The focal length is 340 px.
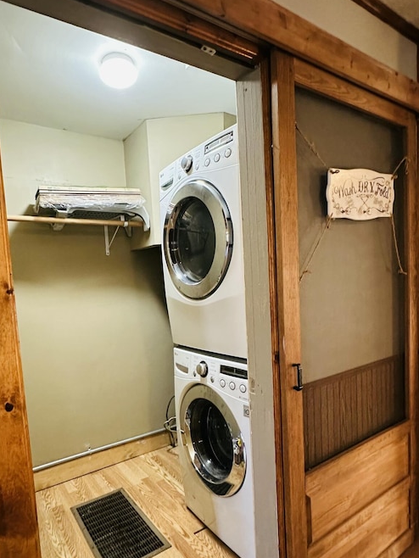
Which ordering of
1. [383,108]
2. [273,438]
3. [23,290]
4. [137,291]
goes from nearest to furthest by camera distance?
[273,438] < [383,108] < [23,290] < [137,291]

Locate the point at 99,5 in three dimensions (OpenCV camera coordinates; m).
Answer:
(-0.27, -0.66, 0.87)

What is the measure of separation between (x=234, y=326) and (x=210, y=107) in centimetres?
158

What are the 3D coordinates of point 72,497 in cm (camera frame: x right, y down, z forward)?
(-90, 143, 201)

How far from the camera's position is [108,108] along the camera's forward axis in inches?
83.8

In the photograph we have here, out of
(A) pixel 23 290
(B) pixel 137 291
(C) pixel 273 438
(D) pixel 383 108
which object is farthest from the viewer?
(B) pixel 137 291

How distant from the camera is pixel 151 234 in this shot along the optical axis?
2305 mm

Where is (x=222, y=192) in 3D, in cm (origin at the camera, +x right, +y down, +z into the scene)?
(5, -36, 147)

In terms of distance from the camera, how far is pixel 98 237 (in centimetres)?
245

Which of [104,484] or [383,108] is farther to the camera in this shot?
[104,484]

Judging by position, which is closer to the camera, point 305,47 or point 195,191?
point 305,47

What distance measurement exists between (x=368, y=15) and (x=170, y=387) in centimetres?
250

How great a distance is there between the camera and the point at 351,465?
1.34m

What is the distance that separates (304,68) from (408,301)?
112 centimetres

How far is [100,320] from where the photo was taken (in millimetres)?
2433

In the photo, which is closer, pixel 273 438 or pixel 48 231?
pixel 273 438

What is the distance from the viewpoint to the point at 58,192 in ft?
6.70

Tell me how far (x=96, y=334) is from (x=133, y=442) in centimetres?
91

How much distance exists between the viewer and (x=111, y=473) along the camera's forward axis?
2.27m

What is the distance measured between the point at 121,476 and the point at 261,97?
2.40 meters

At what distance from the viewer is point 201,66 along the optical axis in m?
1.15

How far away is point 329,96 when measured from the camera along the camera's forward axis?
1317mm

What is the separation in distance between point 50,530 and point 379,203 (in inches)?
93.1
